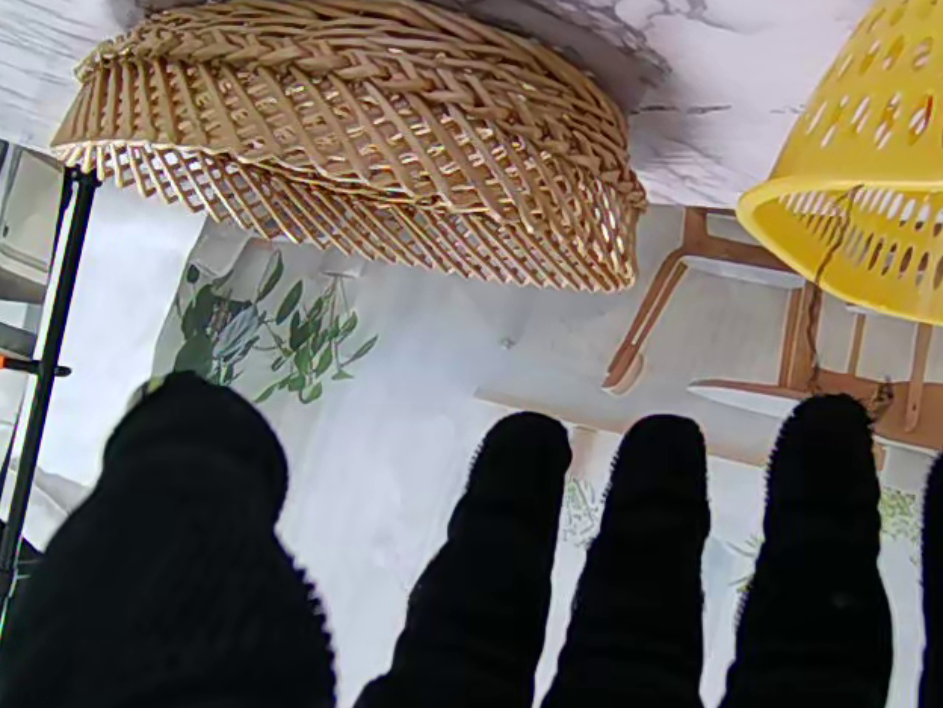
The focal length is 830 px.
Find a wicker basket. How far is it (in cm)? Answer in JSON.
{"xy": [358, 126], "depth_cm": 27.4}
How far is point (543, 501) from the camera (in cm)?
13.3
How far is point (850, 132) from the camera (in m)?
0.18
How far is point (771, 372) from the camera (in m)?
0.72
